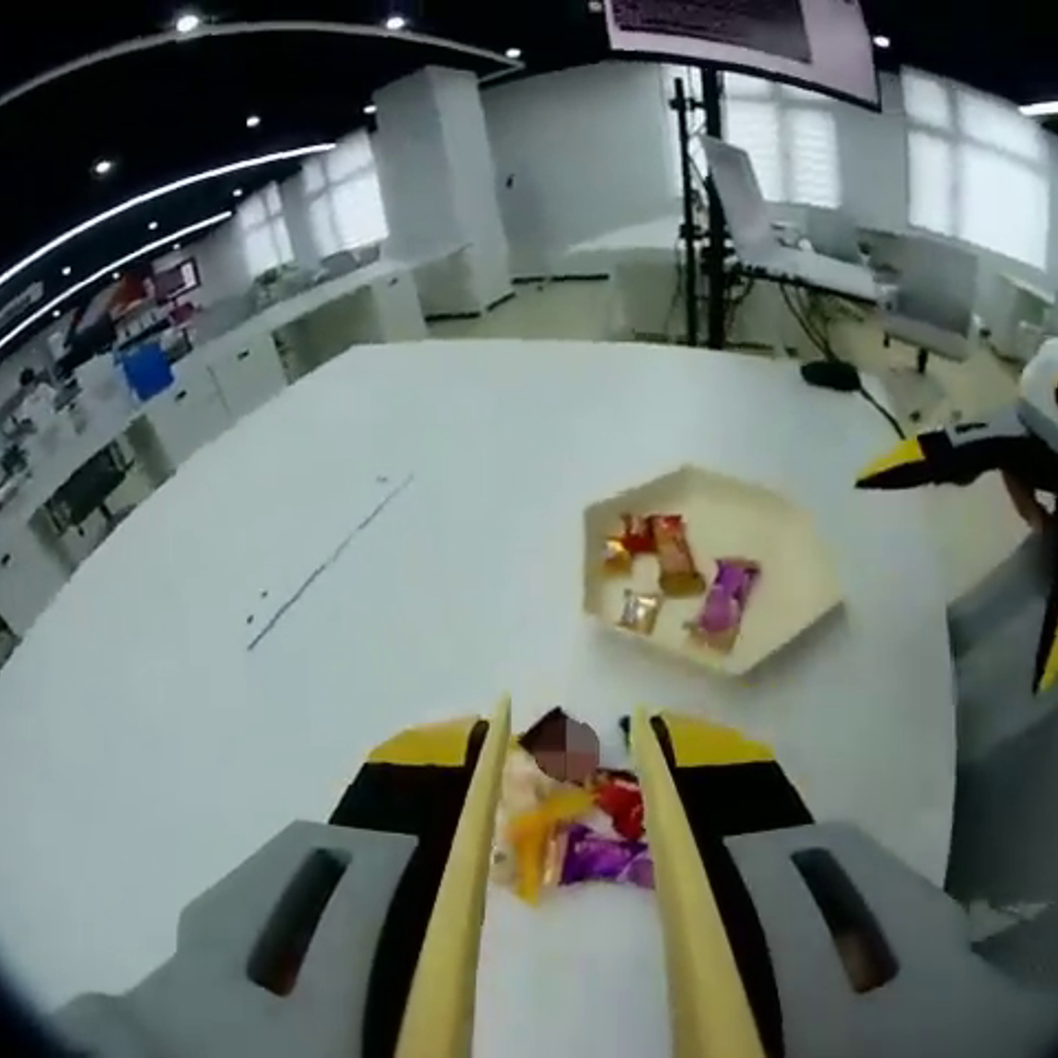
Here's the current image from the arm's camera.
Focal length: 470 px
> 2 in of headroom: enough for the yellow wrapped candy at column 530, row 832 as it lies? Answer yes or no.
yes
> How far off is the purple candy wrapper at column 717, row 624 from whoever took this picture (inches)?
about 12.1 in
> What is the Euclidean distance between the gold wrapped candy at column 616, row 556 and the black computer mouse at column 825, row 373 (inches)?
about 19.0 in
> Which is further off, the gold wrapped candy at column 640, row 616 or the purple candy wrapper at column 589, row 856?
the gold wrapped candy
